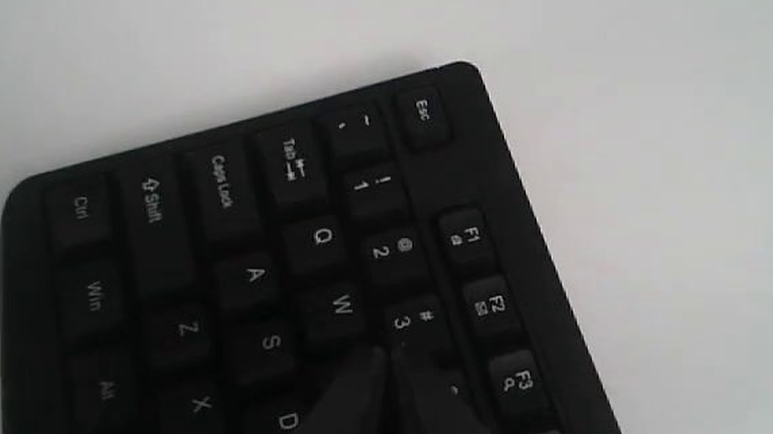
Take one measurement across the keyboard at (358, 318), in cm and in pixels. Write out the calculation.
Physical span ≈ 14.3 cm
Endpoints: (2, 354), (565, 298)
Apparent span = √((565 - 2)² + (354 - 298)²) = 566 px
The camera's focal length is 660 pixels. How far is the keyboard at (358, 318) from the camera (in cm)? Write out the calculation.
Depth = focal length · physical span / apparent span = 660 · 14.3 / 566 = 16.7 cm
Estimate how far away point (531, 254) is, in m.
0.171
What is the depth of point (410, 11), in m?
0.213
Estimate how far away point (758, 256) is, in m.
0.186
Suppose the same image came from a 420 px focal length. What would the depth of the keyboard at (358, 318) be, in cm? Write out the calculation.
Depth = focal length · physical span / apparent span = 420 · 14.3 / 566 = 10.6 cm
